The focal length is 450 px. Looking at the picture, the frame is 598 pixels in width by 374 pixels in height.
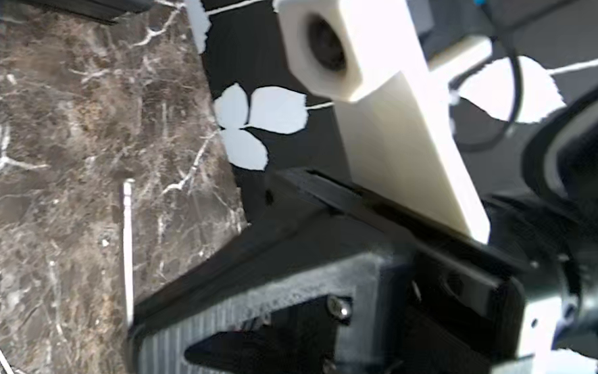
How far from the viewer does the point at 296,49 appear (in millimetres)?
151

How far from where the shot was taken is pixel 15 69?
294mm

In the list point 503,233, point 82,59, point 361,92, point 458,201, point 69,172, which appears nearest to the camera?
point 361,92

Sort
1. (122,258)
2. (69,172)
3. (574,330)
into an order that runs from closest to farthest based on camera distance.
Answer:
(574,330) < (69,172) < (122,258)

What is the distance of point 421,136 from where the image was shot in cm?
15.3

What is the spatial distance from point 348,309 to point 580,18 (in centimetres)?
60.1

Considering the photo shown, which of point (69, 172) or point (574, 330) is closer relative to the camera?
point (574, 330)

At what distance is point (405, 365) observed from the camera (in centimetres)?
16.7

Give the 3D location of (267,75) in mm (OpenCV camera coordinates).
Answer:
(-51, -161, 706)

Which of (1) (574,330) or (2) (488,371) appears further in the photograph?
(1) (574,330)

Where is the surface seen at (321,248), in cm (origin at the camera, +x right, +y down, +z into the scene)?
(0.5, 1.7, 15.1)

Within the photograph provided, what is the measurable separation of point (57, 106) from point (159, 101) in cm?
17.1

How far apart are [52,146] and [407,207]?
0.901 feet

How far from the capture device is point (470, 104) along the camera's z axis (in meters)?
0.672

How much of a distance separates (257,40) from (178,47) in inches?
6.20

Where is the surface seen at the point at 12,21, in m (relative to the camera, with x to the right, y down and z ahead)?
(-0.214, -0.118, 0.294)

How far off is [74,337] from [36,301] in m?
0.049

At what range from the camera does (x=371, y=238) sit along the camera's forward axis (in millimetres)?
153

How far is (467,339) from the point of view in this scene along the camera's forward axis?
0.151m

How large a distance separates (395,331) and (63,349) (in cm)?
26.6

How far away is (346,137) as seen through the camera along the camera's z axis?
178 millimetres

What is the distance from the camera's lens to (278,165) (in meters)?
0.759

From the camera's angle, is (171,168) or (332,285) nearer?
(332,285)
